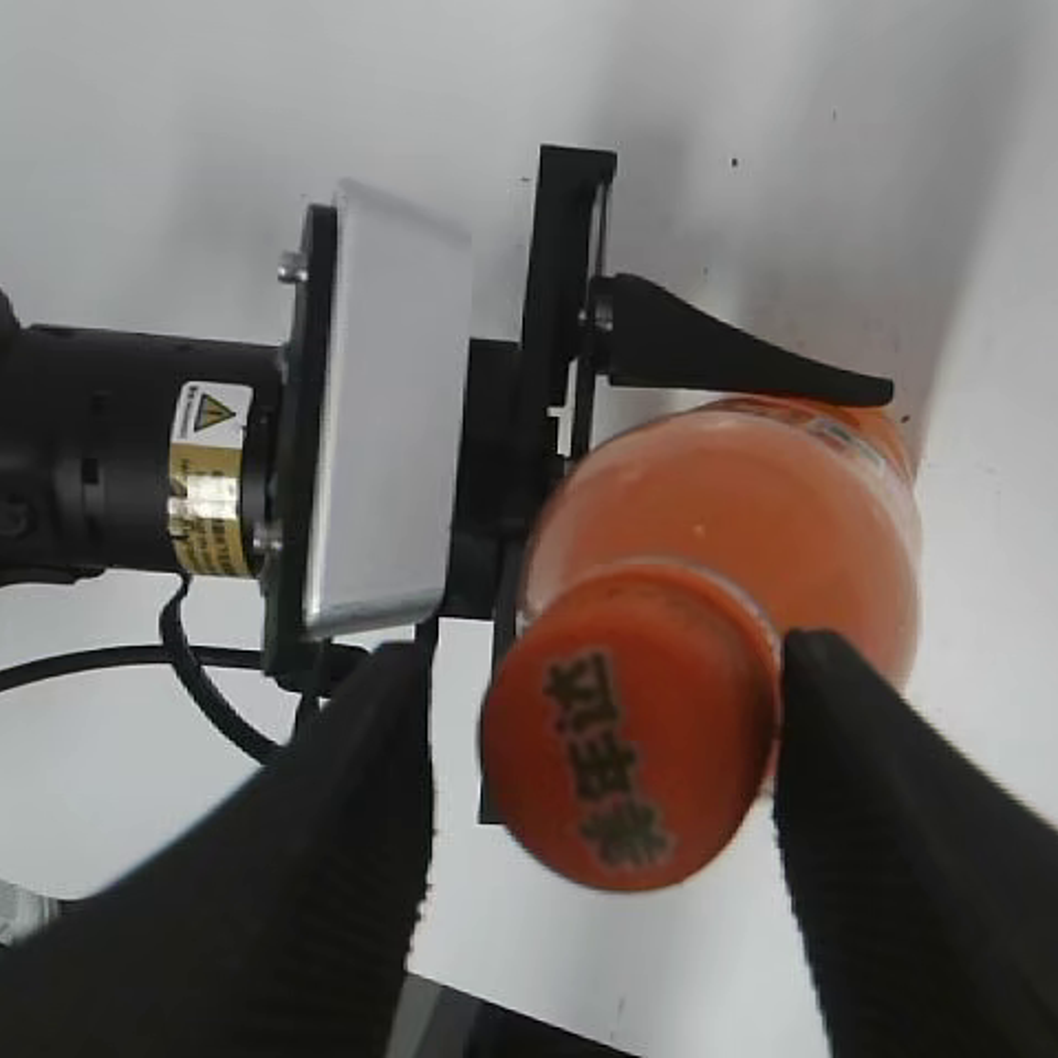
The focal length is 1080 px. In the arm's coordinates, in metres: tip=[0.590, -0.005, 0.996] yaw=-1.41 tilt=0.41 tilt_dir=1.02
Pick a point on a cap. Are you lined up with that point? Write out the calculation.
Cap: pixel (624, 750)
Where the gripper would land: (607, 718)
Offset right in the picture ≈ 0.007 m
Offset up in the picture ≈ 0.004 m
Picture right, in the arm's axes = (cos(yaw), sin(yaw)) = (cos(-1.41), sin(-1.41)) = (0.160, -0.987)
Picture up, in the arm's axes = (-sin(yaw), cos(yaw)) = (0.987, 0.160)
Move = offset right * picture right + offset up * picture up = 0.007 * (0.160, -0.987) + 0.004 * (0.987, 0.160) = (0.005, -0.006) m
New position = tip + move = (0.590, -0.005) + (0.005, -0.006) = (0.595, -0.011) m
Length of the move = sqrt(0.005^2 + (-0.006)^2) = 0.008 m
Lined up (within 0.02 m)? 0.008 < 0.02, so yes
